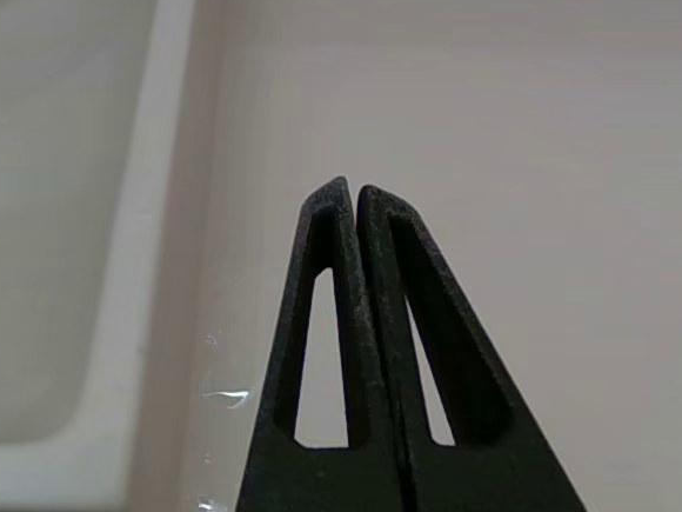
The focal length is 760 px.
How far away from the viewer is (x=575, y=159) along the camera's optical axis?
32.3 centimetres

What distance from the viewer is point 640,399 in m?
0.267

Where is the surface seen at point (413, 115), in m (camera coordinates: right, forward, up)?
(0.031, 0.331, 0.061)

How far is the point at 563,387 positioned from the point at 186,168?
0.154m

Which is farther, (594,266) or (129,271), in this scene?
(594,266)

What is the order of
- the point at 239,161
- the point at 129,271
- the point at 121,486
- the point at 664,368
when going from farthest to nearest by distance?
the point at 239,161
the point at 664,368
the point at 129,271
the point at 121,486

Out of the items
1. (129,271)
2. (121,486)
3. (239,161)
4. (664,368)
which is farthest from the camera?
(239,161)

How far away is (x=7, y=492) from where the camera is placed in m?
0.189

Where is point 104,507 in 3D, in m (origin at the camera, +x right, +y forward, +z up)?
(-0.061, 0.191, -0.064)

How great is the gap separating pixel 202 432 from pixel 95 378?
0.194 ft

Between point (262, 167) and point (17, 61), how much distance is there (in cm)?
16.3

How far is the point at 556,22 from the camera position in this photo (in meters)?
0.367

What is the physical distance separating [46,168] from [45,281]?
0.056 meters

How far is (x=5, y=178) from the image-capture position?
34.1 centimetres

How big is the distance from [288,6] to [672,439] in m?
0.252

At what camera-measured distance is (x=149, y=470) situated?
0.214m

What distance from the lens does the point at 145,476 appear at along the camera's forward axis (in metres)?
0.209

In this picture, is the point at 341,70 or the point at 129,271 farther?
the point at 341,70

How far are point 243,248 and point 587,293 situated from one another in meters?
0.131

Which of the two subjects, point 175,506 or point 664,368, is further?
point 664,368

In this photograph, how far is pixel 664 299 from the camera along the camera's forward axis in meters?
0.288

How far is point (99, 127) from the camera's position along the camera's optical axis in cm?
32.5

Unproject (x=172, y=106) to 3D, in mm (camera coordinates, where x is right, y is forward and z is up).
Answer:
(-60, 264, 53)
